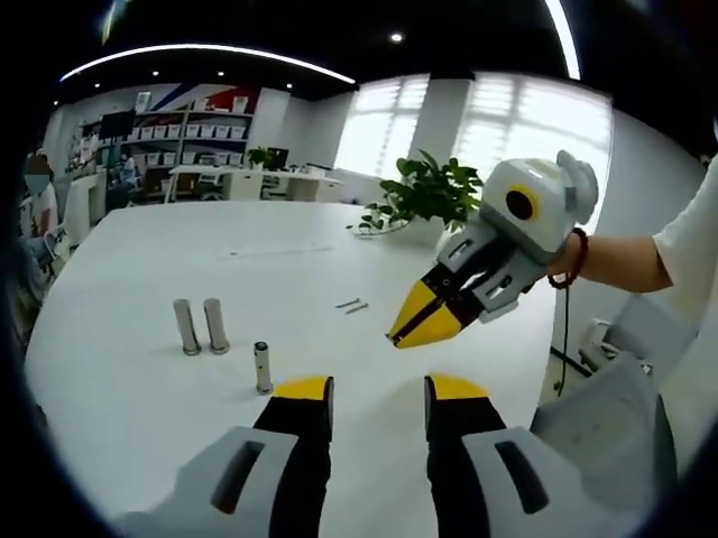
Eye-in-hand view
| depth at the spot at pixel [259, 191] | 2.664 meters |
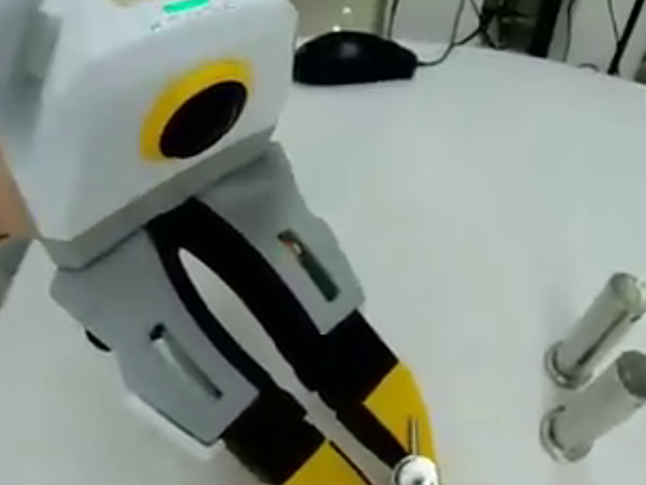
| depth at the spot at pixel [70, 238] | 0.094 meters |
